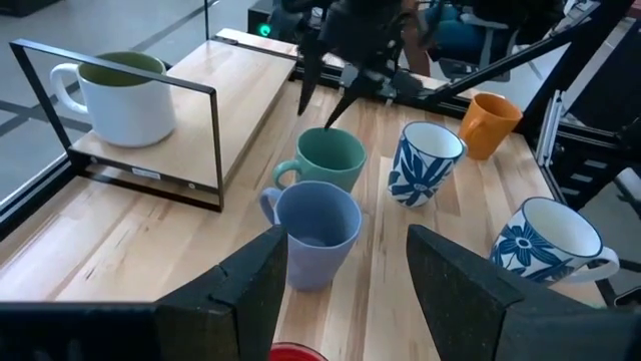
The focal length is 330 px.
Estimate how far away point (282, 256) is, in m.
0.092
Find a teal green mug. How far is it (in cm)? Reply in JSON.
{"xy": [331, 158], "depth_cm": 45.4}
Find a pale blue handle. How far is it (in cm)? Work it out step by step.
Position in the image: (270, 195)
Edges: (265, 216), (272, 188)
Apparent size = sqrt((272 - 265)^2 + (216 - 188)^2) = 29 px
True size ≈ 3.3 cm
Depth = focal length * true size / apparent size = 330 * 3.3 / 29 = 37.6 cm
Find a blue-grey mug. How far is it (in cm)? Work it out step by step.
Position in the image: (422, 148)
Edges: (392, 196), (444, 127)
Apparent size = sqrt((444 - 392)^2 + (196 - 127)^2) = 86 px
True size ≈ 12.5 cm
Depth = focal length * true size / apparent size = 330 * 12.5 / 86 = 48.0 cm
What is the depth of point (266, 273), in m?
0.075
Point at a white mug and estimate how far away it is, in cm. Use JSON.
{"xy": [568, 240], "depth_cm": 36.9}
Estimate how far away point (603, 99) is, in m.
2.469
